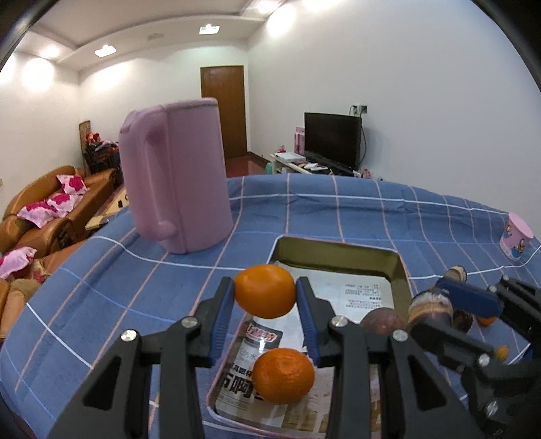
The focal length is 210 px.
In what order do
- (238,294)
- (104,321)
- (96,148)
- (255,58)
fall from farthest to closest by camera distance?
(255,58)
(96,148)
(104,321)
(238,294)

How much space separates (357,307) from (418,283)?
0.360ft

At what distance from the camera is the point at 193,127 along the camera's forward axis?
8.80 inches

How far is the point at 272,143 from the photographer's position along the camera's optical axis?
319.8 cm

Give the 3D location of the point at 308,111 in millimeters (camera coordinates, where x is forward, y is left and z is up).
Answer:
(2073, -510, 1392)

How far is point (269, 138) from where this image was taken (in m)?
3.261

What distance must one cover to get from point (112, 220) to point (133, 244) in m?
0.110

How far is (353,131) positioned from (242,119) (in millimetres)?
3208

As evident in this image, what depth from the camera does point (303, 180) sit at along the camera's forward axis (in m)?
0.382

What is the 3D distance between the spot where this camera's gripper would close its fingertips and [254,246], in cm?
17.8

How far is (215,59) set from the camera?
297.8 centimetres

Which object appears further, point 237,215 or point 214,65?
point 214,65

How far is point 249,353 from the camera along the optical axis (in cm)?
15.7

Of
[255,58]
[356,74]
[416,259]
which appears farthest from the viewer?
[255,58]

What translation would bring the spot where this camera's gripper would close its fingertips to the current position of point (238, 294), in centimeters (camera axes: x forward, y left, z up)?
(-1.4, 1.5, -0.2)

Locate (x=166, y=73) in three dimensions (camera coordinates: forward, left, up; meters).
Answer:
(2.760, 1.886, 3.037)

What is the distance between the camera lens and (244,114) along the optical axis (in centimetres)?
386.9

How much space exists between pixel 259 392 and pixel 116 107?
178.90 inches

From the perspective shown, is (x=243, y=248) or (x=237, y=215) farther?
(x=237, y=215)

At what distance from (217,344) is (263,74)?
12.714ft

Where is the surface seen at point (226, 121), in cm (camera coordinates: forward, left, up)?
(379.7, 78.6, 227.8)

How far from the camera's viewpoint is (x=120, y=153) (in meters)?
0.165

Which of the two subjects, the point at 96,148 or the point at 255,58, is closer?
the point at 96,148

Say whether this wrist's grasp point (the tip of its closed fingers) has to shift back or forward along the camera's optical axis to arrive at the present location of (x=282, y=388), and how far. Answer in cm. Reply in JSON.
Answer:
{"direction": "back", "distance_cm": 2.3}

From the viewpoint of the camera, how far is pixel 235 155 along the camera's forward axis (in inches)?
167.63

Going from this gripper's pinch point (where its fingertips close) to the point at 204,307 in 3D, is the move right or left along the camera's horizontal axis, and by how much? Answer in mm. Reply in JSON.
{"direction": "left", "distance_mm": 28}

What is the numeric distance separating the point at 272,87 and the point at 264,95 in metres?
0.382
